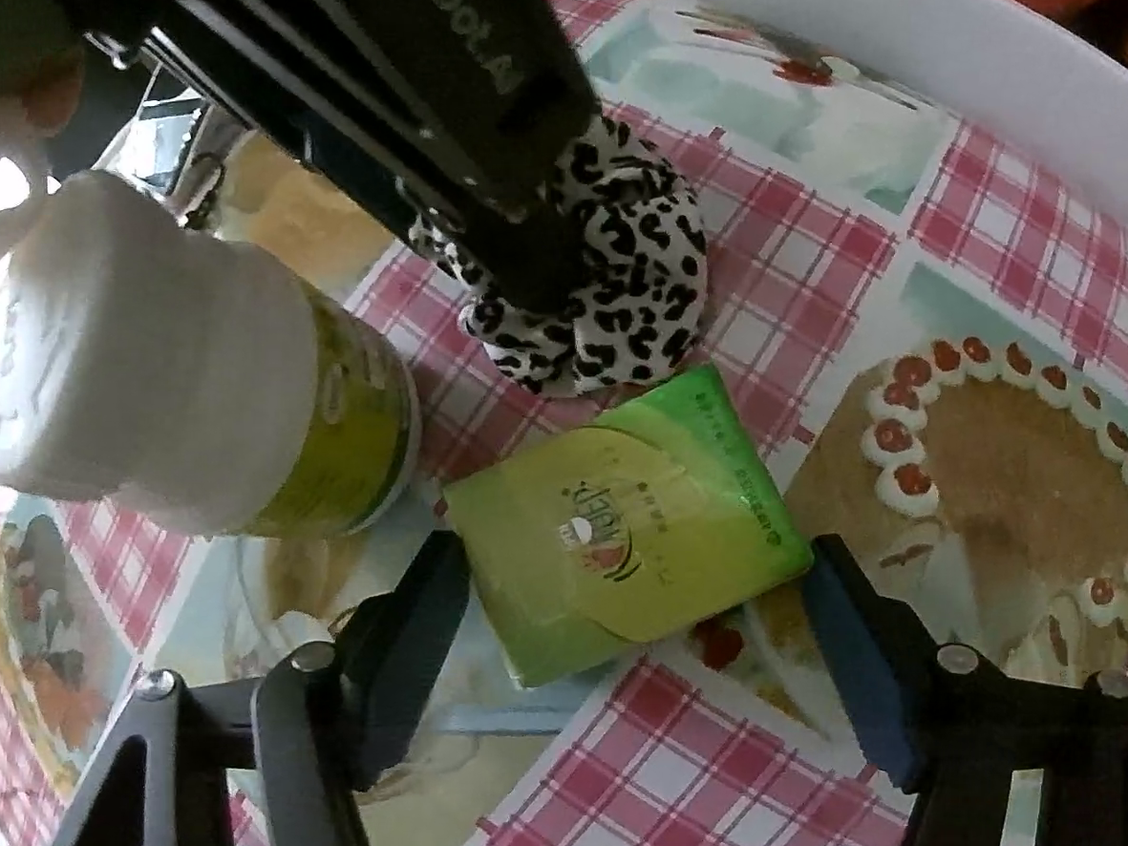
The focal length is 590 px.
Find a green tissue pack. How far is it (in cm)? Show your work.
Position in the image: (628, 533)
Edges: (479, 598), (763, 462)
Span in pixels = √((763 - 479)² + (598 - 462)²) = 315 px
True span ≈ 6.1 cm
Depth = focal length × true span / span in pixels = 590 × 6.1 / 315 = 11.4 cm
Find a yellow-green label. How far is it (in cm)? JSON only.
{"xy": [341, 421], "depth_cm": 10.5}
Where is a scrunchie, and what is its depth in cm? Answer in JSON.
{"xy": [619, 294], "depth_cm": 12.6}
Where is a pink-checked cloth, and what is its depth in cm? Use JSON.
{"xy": [810, 810], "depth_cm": 10.3}
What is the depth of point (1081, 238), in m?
0.134
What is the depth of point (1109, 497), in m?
0.113
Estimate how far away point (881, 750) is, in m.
0.067
